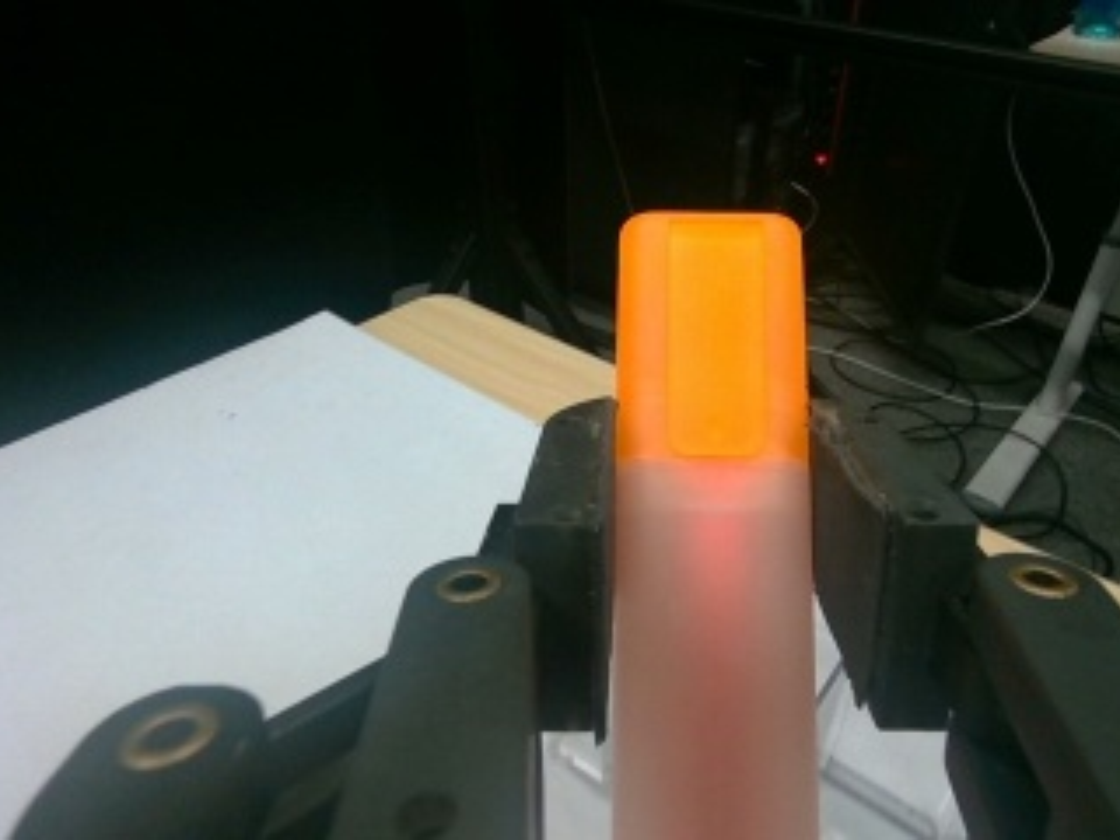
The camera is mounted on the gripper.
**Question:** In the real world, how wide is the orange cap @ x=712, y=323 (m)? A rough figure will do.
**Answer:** About 0.02 meters.

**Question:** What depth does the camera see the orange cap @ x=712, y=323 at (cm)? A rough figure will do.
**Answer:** About 9 centimeters.

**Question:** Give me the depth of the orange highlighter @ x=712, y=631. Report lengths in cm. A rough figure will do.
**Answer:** About 9 centimeters.

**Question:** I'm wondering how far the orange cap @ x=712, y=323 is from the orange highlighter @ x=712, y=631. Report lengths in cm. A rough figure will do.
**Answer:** About 4 centimeters.

